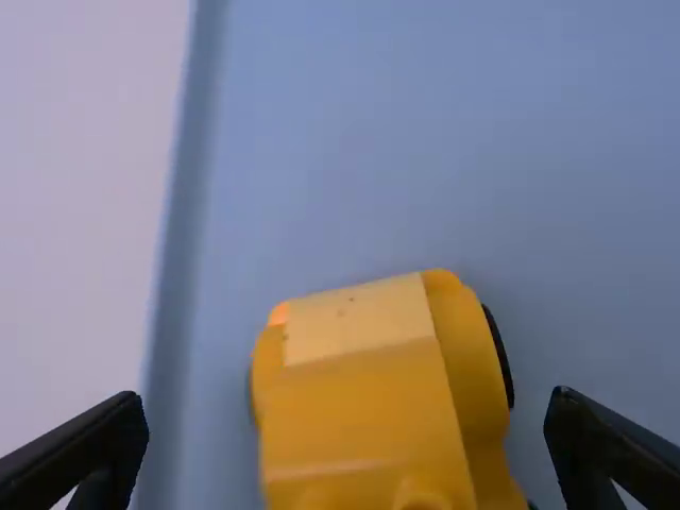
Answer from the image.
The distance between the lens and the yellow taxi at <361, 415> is 8 cm.
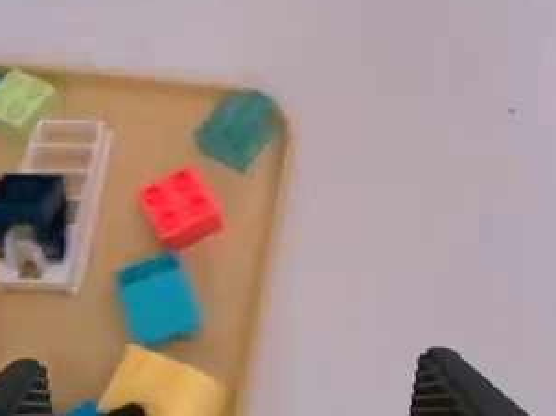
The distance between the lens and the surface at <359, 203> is 38 cm.
